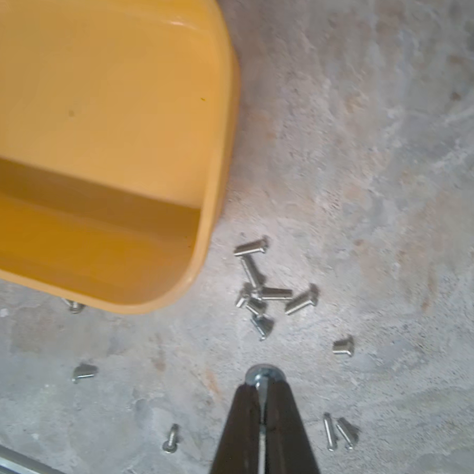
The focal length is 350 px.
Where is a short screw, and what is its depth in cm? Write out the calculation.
Location: (330, 433)
Edges: (327, 412), (333, 450)
Size in the image = √((333 − 327)² + (450 − 412)²) = 38 px
Real size ≈ 2.9 cm
Distance from the camera = focal length × real size / size in the image = 350 × 2.9 / 38 = 26.7 cm
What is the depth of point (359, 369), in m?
0.243
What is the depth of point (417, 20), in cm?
19.3
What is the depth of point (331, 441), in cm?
25.8
